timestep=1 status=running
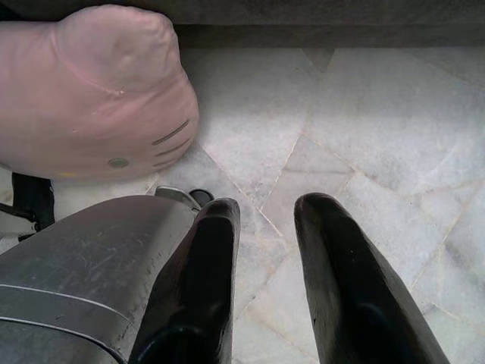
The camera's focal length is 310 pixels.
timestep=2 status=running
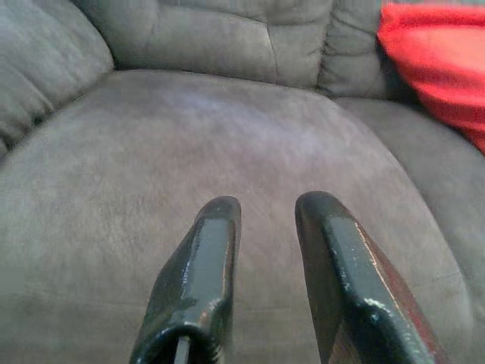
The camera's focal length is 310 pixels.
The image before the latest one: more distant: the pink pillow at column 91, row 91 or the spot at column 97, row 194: the spot at column 97, row 194
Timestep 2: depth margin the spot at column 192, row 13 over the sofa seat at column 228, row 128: 8.7 inches
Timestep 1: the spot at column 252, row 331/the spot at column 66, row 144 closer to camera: the spot at column 66, row 144
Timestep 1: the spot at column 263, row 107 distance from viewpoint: 24.8 inches
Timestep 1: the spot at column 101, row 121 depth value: 16.3 inches
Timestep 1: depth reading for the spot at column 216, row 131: 24.6 inches
